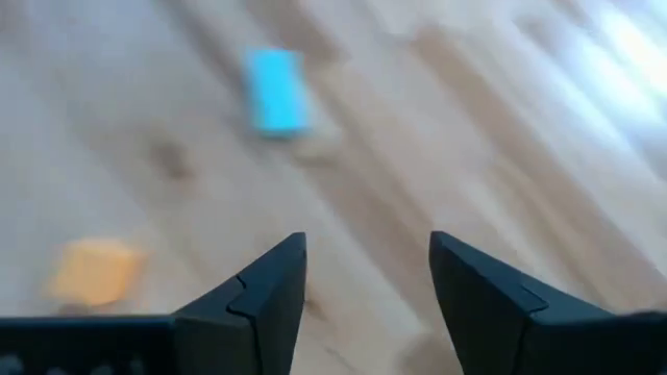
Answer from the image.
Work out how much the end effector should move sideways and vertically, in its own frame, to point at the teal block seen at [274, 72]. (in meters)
Left 0.057 meters, up 0.050 meters.
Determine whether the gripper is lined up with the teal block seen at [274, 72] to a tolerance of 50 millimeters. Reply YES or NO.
NO.
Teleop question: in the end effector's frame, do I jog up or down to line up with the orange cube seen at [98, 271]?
Down.
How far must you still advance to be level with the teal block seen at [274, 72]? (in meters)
About 0.157 meters.
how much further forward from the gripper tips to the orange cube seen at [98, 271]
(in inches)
About 2.7 inches.
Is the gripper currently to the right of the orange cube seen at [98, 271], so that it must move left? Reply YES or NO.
YES.
